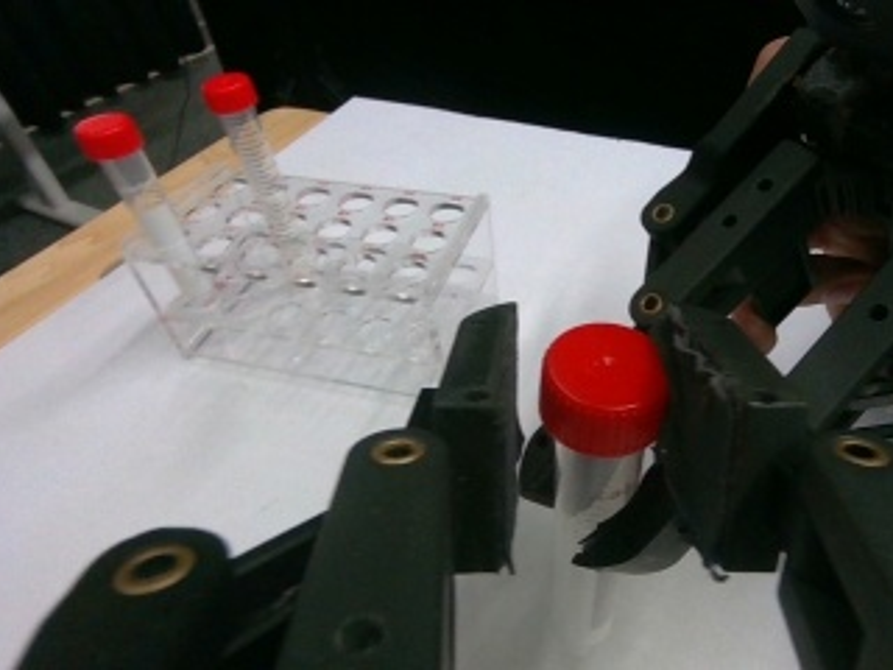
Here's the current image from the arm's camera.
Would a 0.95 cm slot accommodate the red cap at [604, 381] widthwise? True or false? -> false
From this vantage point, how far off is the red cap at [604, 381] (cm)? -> 9.7 cm
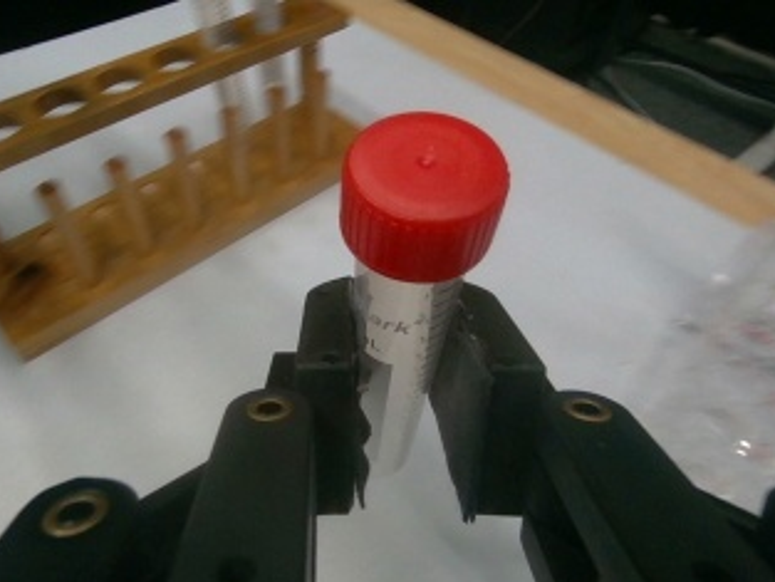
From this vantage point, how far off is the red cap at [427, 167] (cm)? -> 5.3 cm
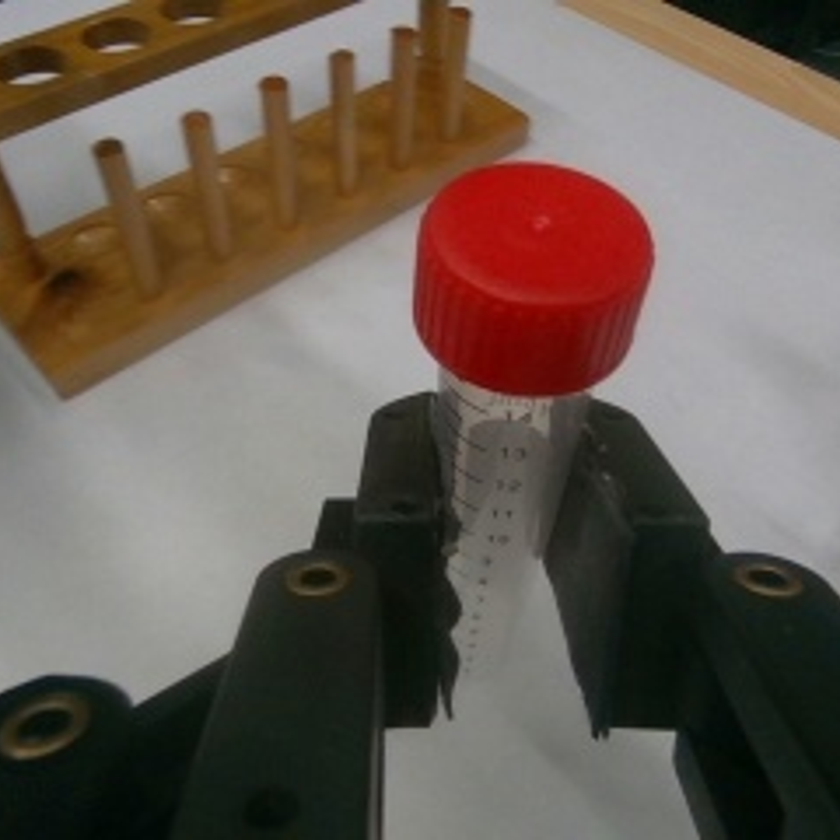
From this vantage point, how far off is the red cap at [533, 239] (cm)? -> 5.7 cm
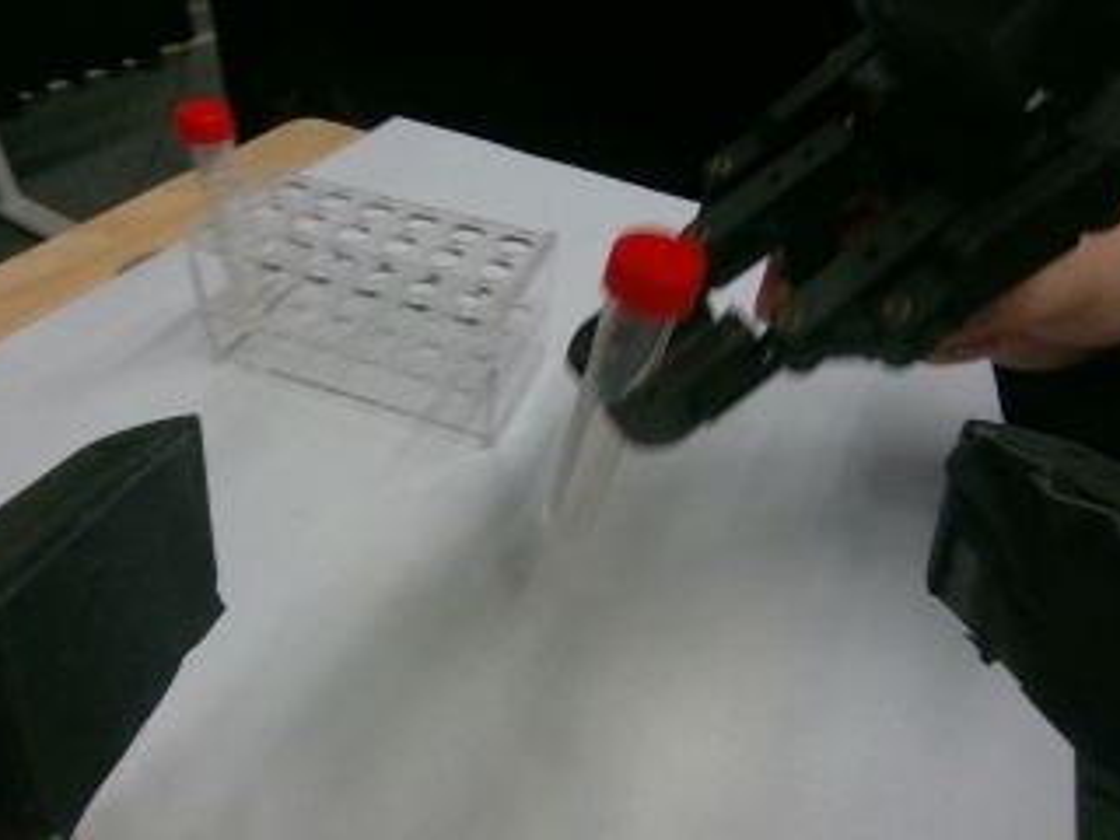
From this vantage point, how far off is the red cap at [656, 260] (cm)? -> 16.3 cm
